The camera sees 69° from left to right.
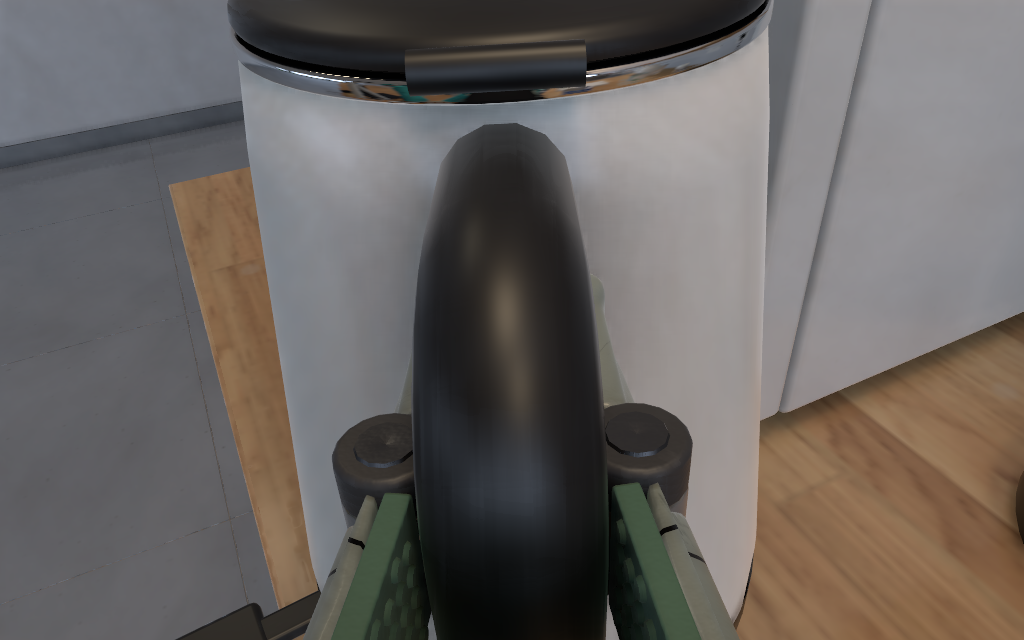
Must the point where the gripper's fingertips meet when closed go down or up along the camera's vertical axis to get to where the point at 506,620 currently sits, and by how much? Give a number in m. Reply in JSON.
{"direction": "down", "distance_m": 0.025}

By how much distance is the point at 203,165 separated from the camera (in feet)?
9.55

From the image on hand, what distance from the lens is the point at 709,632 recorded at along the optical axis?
3.03 inches

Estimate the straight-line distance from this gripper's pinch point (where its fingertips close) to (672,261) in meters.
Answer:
0.04

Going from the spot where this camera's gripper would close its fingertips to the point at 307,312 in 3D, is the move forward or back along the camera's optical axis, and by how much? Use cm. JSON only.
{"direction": "forward", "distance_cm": 2.9}

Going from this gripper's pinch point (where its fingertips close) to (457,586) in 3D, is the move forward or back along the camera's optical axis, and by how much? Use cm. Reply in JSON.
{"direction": "back", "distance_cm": 5.0}

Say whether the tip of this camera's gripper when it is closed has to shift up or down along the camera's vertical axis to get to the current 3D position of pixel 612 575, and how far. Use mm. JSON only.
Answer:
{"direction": "down", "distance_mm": 26}

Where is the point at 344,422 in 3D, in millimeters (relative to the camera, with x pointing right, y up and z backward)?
(-39, -24, -174)

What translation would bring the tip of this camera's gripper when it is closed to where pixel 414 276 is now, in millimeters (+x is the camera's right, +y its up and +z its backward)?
(-19, 17, -7)

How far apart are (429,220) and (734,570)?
0.16 meters

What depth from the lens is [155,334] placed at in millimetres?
2032

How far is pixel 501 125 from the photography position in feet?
0.41

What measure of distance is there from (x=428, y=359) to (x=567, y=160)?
0.06 metres

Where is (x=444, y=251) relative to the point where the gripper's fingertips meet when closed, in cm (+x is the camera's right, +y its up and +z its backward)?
(-0.9, 1.8, 4.2)

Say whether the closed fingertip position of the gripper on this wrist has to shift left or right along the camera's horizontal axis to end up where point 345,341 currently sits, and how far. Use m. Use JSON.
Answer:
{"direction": "left", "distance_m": 0.036}

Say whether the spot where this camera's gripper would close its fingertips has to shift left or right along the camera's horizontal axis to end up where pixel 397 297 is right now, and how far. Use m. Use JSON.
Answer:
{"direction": "left", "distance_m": 0.023}

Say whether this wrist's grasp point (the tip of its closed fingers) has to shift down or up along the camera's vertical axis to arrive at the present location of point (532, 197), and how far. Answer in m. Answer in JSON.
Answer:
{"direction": "up", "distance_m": 0.025}

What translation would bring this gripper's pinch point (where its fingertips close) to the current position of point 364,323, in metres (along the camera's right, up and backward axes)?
(-0.031, 0.008, -0.018)

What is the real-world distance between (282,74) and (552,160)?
0.06 metres

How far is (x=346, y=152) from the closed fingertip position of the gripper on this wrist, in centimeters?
5.0
